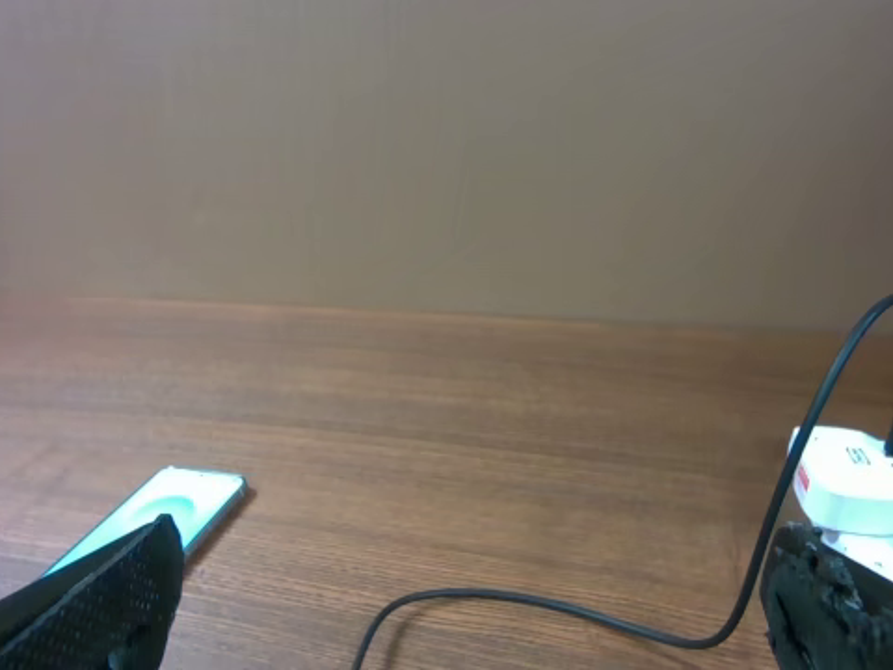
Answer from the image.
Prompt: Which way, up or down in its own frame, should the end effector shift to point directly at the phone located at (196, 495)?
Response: down

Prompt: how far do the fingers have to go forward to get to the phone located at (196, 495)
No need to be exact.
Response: 0.23 meters

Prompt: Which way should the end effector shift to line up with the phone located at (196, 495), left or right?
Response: left

